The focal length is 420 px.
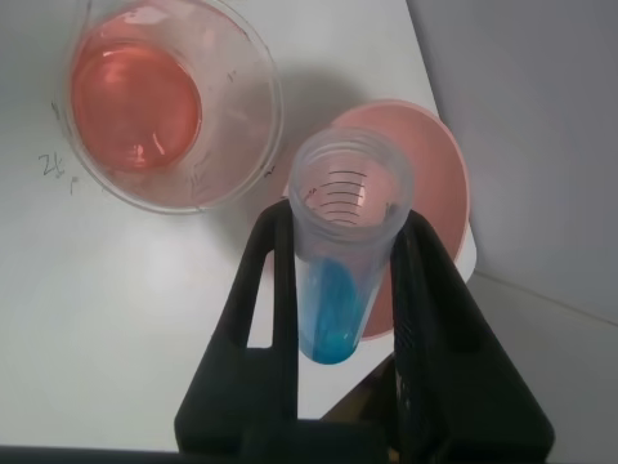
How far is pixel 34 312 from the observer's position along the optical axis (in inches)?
9.17

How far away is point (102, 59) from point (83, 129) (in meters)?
0.038

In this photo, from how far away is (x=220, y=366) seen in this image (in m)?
0.077

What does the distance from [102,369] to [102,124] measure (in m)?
0.149

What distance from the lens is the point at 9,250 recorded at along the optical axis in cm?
22.0

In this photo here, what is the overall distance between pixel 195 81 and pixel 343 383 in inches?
10.77

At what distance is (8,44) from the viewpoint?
0.661 feet

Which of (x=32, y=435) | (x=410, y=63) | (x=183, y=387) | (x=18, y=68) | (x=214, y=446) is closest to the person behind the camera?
(x=214, y=446)

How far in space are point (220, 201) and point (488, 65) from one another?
0.688ft

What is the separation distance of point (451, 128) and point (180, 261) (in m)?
0.248

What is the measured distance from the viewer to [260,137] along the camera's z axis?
0.278 m

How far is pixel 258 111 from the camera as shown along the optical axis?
273mm

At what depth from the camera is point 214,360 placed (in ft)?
0.258

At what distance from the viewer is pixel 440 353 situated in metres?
0.078

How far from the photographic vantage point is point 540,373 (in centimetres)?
47.0

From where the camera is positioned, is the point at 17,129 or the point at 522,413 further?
the point at 17,129

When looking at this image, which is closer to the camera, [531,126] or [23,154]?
[23,154]

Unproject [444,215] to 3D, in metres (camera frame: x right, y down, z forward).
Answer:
(0.097, -0.011, 0.299)

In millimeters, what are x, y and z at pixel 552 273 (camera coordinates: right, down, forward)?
(214, 37, 365)

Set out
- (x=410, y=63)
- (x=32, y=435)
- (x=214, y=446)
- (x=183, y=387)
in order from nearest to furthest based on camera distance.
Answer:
(x=214, y=446) < (x=32, y=435) < (x=183, y=387) < (x=410, y=63)

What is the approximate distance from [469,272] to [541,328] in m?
0.089

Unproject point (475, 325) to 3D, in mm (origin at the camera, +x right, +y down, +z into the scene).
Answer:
(34, 19, 84)

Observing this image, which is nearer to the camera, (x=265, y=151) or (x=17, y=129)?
(x=17, y=129)
